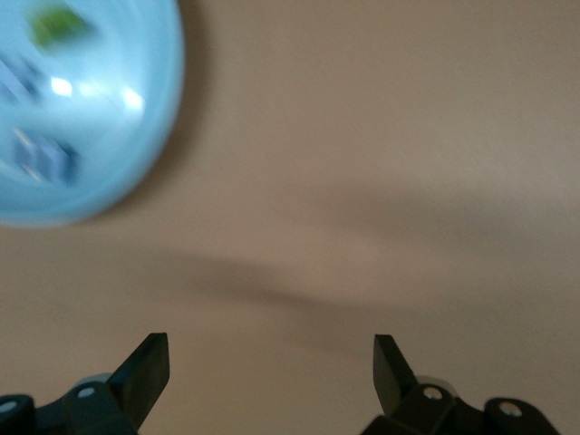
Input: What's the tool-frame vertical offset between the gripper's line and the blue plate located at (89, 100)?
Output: Up by 132 millimeters
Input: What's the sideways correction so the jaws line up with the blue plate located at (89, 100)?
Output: Left by 114 millimeters
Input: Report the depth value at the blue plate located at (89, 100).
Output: Roughly 213 millimeters
